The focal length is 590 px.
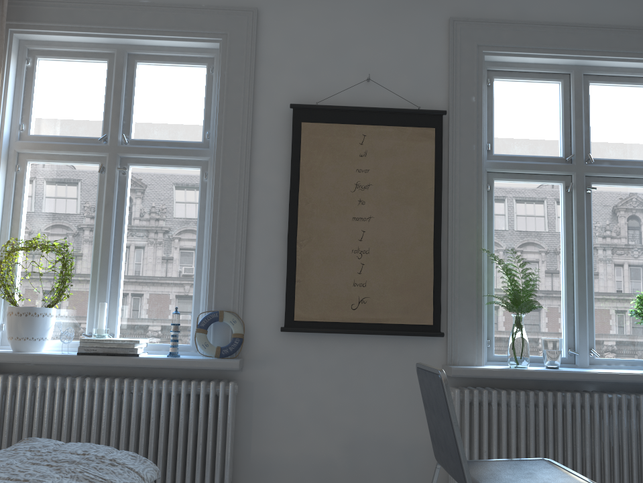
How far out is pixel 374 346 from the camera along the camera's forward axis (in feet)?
9.47

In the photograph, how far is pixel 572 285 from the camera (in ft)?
10.0

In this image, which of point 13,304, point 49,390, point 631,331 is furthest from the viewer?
point 631,331

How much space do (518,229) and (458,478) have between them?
164cm

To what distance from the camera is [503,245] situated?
10.2ft

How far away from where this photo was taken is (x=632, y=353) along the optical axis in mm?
3048

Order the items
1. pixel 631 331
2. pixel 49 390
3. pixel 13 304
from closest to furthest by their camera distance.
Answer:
pixel 49 390 < pixel 13 304 < pixel 631 331

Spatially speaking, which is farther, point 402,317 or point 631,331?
point 631,331

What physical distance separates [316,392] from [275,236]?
2.57 ft

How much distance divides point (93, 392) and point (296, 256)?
44.7 inches

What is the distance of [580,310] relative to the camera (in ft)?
9.91

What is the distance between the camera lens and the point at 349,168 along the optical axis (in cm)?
296

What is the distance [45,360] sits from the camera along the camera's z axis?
2642mm

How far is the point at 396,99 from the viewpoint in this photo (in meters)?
3.07

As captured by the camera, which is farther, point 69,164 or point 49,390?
point 69,164

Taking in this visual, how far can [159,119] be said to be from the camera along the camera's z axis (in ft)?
10.3

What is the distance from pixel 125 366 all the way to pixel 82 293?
48 cm

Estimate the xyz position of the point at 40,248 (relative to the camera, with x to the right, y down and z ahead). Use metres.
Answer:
(-1.35, 0.03, 2.85)

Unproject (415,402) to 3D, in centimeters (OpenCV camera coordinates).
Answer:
(45, 78, 286)

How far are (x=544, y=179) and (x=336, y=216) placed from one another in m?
1.14

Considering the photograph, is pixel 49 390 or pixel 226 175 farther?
pixel 226 175

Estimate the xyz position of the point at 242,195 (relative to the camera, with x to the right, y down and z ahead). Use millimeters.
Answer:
(-392, -227, 2947)

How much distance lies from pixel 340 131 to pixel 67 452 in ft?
6.64
